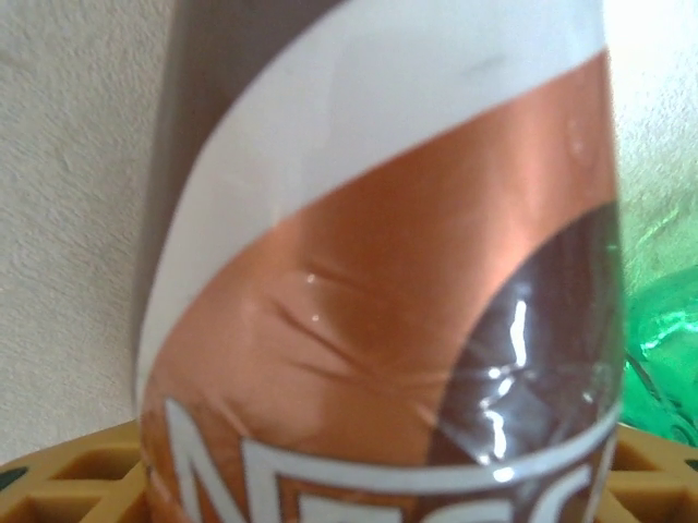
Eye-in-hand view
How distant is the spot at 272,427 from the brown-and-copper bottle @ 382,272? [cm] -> Around 2.2cm, point to point.
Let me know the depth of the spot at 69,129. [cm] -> I'd estimate 6.3cm.
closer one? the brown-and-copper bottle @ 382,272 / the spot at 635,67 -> It's the brown-and-copper bottle @ 382,272.
